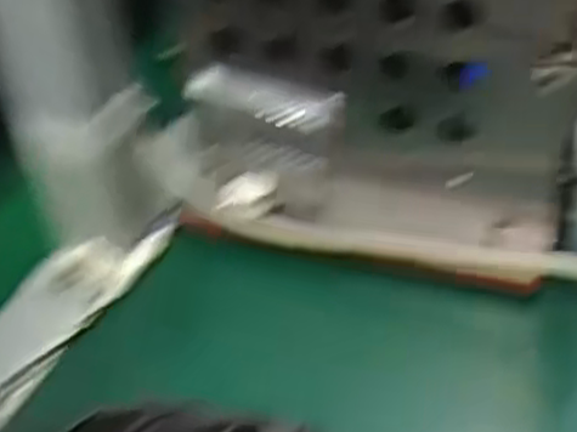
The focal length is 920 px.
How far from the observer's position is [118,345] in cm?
44.0

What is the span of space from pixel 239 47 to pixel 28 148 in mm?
114

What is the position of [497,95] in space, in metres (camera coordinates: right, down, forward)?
(0.099, -0.057, 0.429)

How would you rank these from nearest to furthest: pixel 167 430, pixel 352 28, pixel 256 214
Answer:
1. pixel 167 430
2. pixel 352 28
3. pixel 256 214

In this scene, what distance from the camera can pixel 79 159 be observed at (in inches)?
18.15

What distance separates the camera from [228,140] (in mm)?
482

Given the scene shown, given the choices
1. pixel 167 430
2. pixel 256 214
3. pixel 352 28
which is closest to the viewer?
pixel 167 430

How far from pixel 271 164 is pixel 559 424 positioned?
0.193m

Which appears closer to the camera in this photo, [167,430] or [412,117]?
[167,430]

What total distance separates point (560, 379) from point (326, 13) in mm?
203

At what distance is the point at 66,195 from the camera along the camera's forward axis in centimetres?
47.5

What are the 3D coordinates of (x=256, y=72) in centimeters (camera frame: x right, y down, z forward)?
(-1.6, -7.2, 46.5)

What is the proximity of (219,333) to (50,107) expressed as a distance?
13.2cm

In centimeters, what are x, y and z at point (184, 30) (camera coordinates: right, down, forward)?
(-5.1, -9.1, 46.0)

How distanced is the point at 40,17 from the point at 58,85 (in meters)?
0.035

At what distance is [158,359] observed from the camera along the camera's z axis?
1.434 ft

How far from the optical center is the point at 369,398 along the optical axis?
0.423 metres

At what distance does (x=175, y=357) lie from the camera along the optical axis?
0.438 m

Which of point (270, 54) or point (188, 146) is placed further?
point (188, 146)

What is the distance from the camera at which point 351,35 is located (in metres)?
0.436

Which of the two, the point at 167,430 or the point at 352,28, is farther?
the point at 352,28

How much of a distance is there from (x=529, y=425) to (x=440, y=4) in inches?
7.64

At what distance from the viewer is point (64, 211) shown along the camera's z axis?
1.576ft
